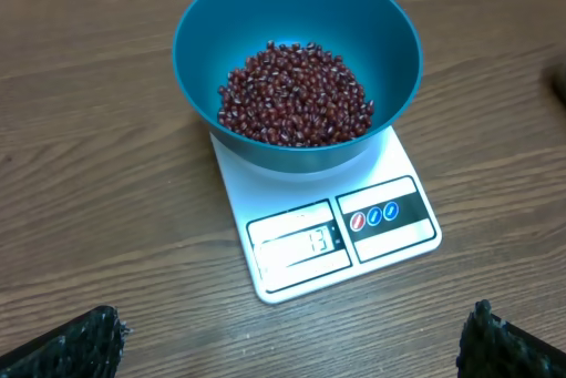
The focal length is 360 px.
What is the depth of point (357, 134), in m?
0.277
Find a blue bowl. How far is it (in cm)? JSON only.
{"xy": [361, 28], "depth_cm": 29.1}
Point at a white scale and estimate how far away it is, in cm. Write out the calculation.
Position in the image: (332, 223)
Edges: (236, 222), (412, 165)
Apparent size = √((412 − 236)² + (222 − 165)²) = 185 px
Real size ≈ 15.1 cm
Distance from the camera = focal length × real size / apparent size = 360 × 15.1 / 185 = 29.4 cm
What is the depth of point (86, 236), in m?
0.283
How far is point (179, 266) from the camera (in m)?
0.277
